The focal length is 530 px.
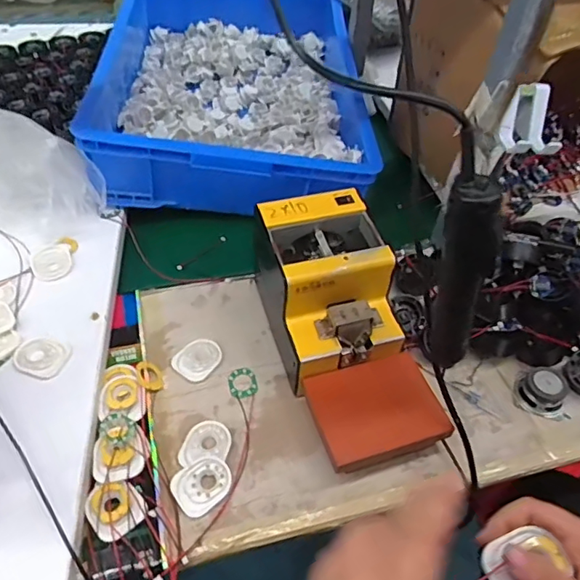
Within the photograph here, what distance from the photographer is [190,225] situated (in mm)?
794

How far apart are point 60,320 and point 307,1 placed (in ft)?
2.77

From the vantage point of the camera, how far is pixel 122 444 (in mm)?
542

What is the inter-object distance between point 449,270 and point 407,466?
233 mm

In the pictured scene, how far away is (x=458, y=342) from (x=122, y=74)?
0.73m

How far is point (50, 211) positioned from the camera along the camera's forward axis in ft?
2.28

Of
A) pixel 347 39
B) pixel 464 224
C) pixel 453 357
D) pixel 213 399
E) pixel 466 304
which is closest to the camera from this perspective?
pixel 464 224

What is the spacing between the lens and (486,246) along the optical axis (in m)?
0.40

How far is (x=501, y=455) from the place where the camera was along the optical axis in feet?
1.86

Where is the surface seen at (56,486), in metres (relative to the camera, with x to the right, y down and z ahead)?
(-0.225, 0.189, 0.508)

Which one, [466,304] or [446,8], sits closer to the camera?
[466,304]

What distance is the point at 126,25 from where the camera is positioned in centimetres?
92.6

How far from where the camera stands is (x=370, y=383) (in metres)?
0.57

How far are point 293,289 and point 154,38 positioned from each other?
31.55 inches

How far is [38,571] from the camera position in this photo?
453mm

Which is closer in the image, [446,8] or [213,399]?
[213,399]

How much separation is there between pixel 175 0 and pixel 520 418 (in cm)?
100.4

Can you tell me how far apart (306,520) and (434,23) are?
65.6 cm

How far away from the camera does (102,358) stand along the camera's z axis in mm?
611

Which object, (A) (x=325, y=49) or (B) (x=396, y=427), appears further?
(A) (x=325, y=49)

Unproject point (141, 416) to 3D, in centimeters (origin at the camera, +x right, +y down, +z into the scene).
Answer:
(-16.0, 13.6, 56.7)

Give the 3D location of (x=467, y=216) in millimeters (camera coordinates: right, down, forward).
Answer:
(129, -53, 382)

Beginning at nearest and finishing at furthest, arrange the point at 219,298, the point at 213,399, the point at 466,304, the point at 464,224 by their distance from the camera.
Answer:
the point at 464,224 < the point at 466,304 < the point at 213,399 < the point at 219,298
